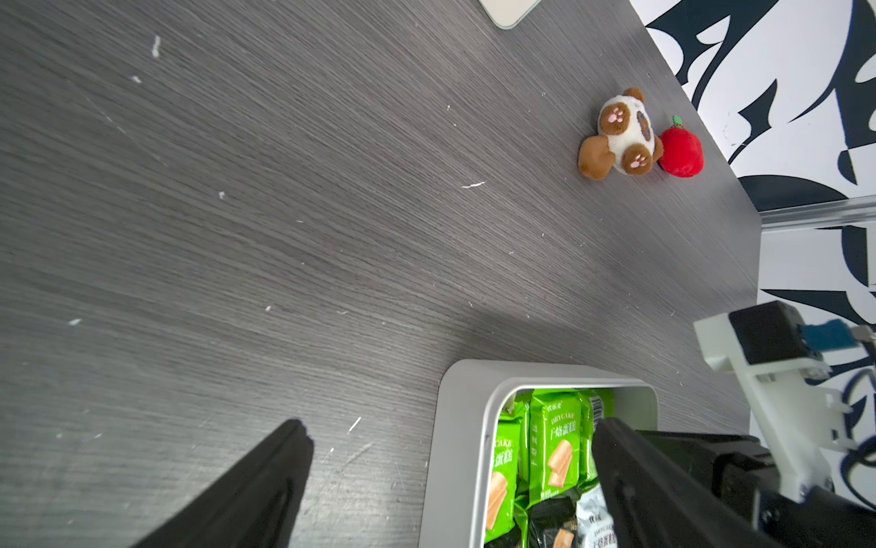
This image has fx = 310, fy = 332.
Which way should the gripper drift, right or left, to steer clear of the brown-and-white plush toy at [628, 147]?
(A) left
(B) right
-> A
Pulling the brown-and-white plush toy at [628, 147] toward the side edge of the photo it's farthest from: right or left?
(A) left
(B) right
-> A
